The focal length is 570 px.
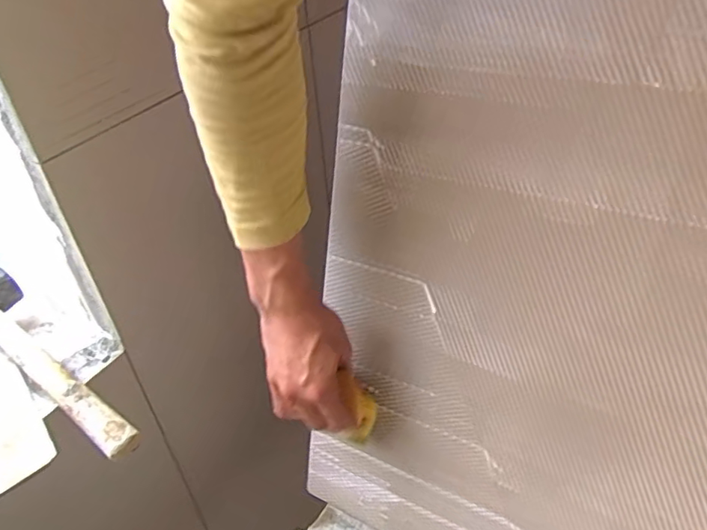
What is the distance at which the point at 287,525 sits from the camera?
2.903ft

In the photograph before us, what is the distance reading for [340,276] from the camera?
0.548 metres

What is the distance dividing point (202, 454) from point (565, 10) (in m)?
0.692

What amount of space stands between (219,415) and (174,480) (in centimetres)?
10.2

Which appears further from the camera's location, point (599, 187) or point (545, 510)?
point (545, 510)

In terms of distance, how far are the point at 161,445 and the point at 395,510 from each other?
0.329 meters

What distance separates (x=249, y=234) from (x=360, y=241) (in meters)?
0.121

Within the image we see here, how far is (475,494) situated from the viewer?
536 mm

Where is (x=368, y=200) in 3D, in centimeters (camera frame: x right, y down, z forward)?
(1.3, -5.7, 50.7)

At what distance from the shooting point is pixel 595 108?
1.293ft

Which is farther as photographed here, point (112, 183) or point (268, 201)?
point (112, 183)

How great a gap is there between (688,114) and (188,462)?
703 millimetres

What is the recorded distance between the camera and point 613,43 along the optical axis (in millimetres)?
379

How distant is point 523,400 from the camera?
486 mm

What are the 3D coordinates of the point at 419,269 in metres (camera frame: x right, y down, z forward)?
(0.058, 0.004, 0.502)

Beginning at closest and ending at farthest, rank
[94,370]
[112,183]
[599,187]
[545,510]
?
[599,187] → [545,510] → [112,183] → [94,370]

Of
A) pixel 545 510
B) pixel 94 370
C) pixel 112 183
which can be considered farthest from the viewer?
pixel 94 370

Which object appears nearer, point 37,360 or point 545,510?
point 545,510

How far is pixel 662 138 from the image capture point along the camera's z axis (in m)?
0.381

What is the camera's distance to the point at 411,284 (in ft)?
1.675

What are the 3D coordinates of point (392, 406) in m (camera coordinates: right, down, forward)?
(0.038, 0.139, 0.559)

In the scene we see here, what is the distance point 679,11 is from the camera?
14.08 inches

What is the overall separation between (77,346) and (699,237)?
0.645 meters
